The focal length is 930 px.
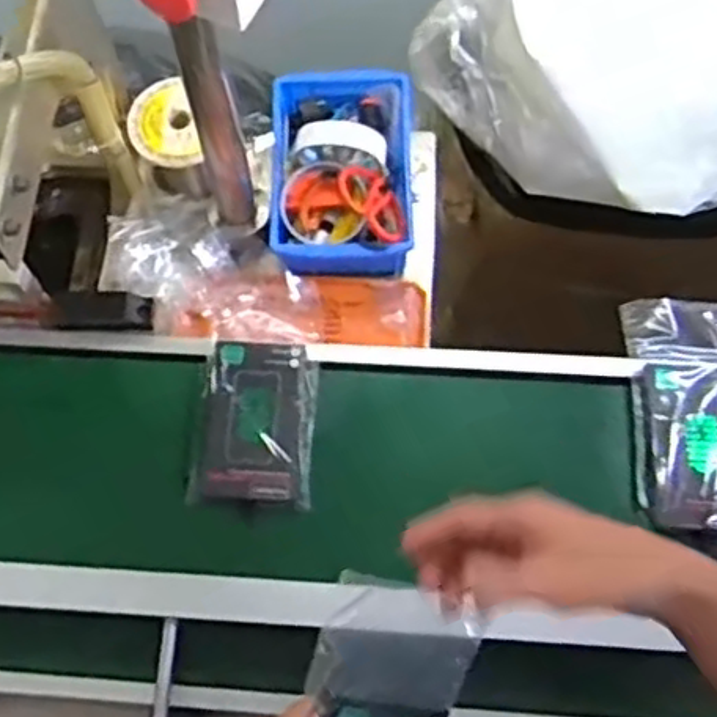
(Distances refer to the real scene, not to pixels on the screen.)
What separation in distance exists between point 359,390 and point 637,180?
0.470 meters

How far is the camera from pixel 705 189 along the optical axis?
107.2 centimetres

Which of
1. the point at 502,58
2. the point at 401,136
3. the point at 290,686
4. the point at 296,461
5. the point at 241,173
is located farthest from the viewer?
the point at 502,58

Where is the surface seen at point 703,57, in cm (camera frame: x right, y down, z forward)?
(37.8, -33.1, 104.6)

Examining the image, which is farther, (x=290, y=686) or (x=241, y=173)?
(x=241, y=173)

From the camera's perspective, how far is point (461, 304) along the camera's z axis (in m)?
1.293

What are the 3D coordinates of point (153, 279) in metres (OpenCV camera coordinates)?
(-0.192, -0.074, 0.862)

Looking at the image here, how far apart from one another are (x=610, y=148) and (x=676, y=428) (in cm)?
43.5

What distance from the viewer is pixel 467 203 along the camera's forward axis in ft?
3.856

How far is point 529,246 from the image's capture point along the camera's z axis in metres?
1.161

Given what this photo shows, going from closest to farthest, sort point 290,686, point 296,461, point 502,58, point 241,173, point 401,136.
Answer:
point 290,686 < point 296,461 < point 241,173 < point 401,136 < point 502,58

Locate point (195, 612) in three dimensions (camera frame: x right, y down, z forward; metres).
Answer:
(-0.117, 0.182, 0.666)

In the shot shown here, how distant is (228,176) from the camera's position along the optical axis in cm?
80.8

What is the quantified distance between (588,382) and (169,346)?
0.354 meters

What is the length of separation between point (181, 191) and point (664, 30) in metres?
0.571

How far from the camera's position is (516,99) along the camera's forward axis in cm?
109.9

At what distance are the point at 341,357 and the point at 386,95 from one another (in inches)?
11.01

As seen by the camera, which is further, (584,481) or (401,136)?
(401,136)

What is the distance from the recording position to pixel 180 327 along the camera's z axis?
86.6 centimetres

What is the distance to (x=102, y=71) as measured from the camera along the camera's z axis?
82.0 cm

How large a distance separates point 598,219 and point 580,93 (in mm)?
143

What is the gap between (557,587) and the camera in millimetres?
488

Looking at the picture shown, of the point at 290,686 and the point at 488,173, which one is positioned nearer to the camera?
the point at 290,686
